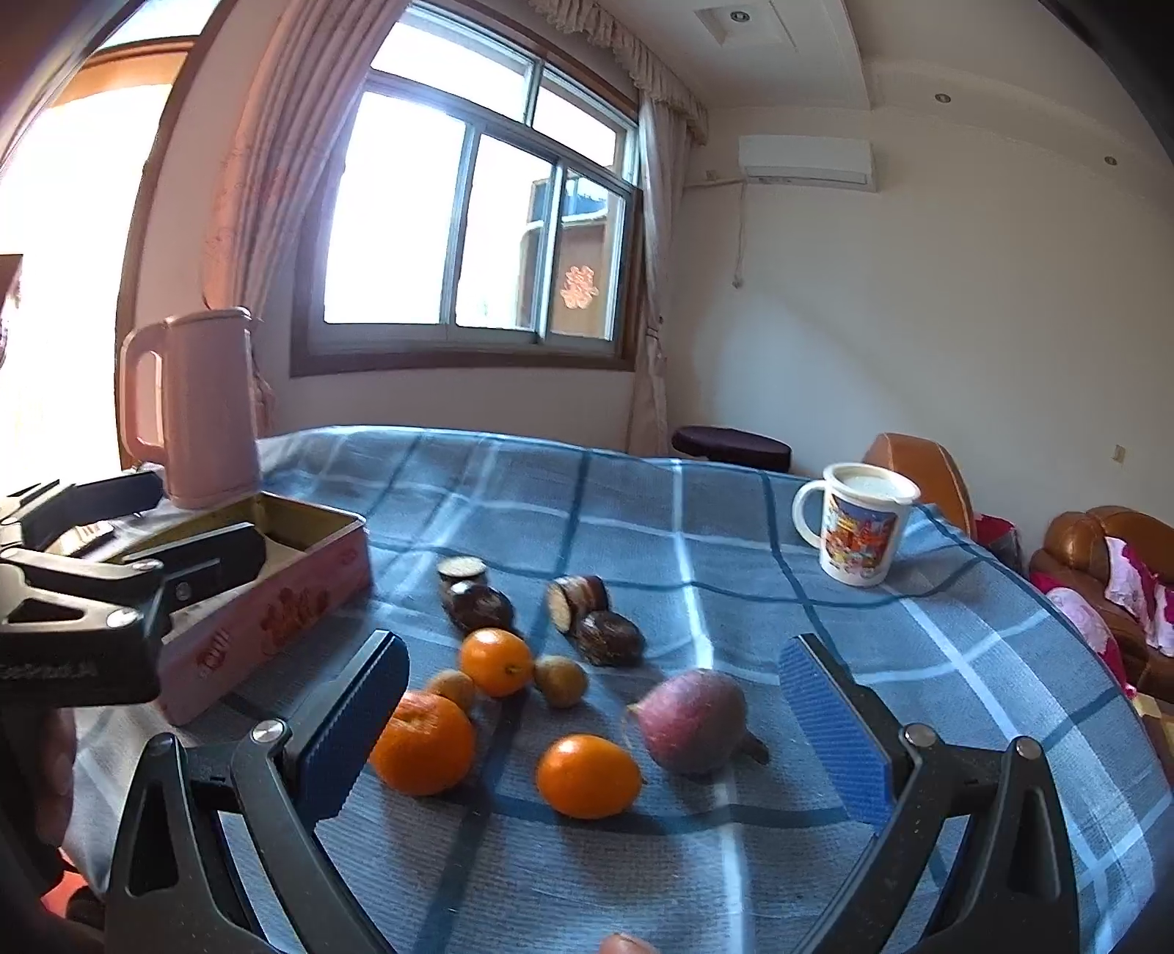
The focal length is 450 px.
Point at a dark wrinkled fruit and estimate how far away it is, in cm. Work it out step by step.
Pixel: (605, 637)
Edge pixels: (584, 616), (633, 665)
Size in pixels = sqrt((633 - 584)^2 + (665 - 616)^2) = 69 px
True size: about 4.0 cm
Distance from the camera = focal length * true size / size in pixels = 450 * 4.0 / 69 = 26.1 cm
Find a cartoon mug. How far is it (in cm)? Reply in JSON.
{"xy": [870, 501], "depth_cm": 33.7}
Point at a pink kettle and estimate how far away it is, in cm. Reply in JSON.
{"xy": [213, 415], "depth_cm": 37.4}
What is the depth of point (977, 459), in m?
1.699
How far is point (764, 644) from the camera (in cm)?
28.1
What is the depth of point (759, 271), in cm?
218.1
